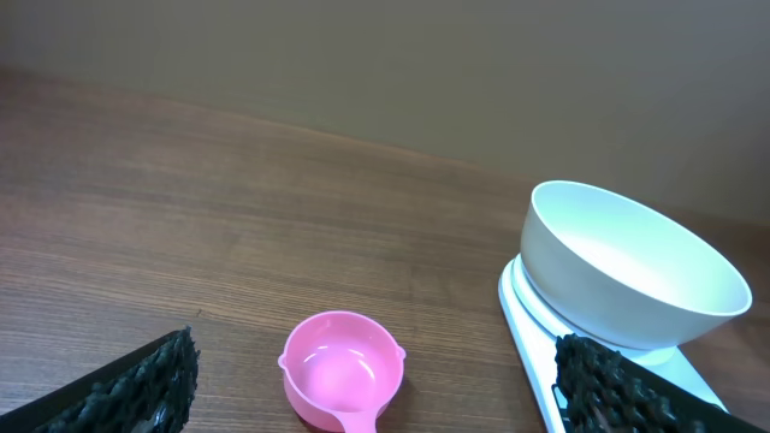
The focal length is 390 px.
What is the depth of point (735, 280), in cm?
29.2
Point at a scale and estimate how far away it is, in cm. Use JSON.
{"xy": [535, 322], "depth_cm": 31.5}
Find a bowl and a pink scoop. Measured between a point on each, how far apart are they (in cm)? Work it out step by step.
Bowl: at (643, 268), depth: about 36.0 cm
Pink scoop: at (341, 361), depth: about 26.3 cm
Gap in the image plane: about 27.4 cm
Depth gap = 36.0 - 26.3 = 9.7 cm
Straight-line distance = sqrt(gap in the image plane^2 + depth gap^2) = sqrt(27.4^2 + 9.7^2) = 29.1 cm
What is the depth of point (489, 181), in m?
0.583
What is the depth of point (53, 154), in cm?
38.2
